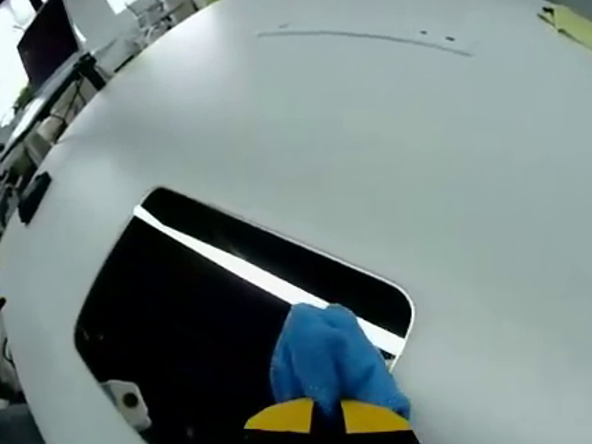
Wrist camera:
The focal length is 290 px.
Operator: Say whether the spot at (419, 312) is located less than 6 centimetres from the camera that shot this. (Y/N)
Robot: N.
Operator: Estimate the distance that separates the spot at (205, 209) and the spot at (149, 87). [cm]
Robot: 34.6
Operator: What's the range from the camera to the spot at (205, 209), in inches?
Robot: 8.0
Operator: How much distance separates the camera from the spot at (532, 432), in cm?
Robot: 8.0
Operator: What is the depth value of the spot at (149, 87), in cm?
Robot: 40.1
